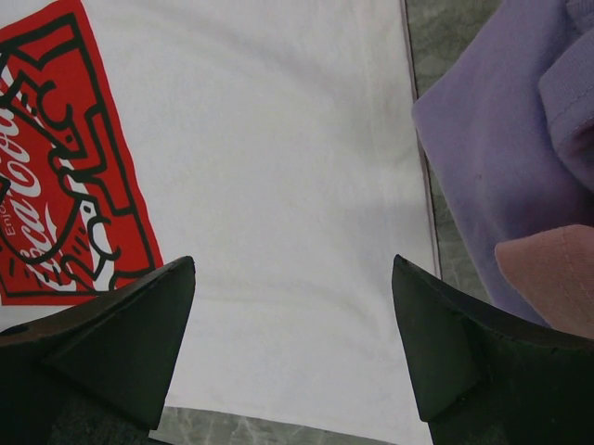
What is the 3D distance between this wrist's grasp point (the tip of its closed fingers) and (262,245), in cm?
13.0

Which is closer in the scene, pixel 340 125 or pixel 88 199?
pixel 340 125

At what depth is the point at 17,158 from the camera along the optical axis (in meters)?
0.34

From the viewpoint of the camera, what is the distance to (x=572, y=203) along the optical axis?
0.12 metres

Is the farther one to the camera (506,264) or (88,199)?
(88,199)

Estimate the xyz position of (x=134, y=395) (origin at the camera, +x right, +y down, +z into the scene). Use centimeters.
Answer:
(-4.6, 4.7, 9.7)

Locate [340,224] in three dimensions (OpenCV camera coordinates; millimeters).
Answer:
(24, 3, 249)

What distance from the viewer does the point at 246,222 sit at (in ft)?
0.90

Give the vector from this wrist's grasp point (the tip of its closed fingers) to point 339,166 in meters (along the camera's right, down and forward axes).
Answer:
(0.028, -0.054, 0.088)

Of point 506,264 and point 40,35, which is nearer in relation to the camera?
point 506,264

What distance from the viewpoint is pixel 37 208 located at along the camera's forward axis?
351 mm

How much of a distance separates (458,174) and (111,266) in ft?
1.03

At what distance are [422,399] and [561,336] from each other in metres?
0.05

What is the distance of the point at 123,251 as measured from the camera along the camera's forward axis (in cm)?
32.9

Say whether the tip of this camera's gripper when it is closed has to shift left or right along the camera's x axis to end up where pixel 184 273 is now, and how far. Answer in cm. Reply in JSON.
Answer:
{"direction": "left", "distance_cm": 3.9}

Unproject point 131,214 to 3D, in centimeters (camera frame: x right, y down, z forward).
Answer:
(-14.9, -0.5, 31.2)

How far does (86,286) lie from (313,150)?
0.916 feet

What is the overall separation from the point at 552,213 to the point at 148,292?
5.25 inches

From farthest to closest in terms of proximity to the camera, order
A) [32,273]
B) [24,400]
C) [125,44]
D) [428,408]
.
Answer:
[32,273]
[125,44]
[428,408]
[24,400]

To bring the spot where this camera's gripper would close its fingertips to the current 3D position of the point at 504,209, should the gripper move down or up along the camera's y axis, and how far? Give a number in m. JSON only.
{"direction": "up", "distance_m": 0.022}

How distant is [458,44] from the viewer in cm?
19.4

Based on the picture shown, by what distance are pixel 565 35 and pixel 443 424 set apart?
0.387 feet

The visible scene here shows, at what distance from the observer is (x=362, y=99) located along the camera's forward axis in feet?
0.72

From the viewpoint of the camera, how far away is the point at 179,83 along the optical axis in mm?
257

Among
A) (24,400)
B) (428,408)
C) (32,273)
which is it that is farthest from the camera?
(32,273)

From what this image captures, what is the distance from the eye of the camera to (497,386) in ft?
0.22
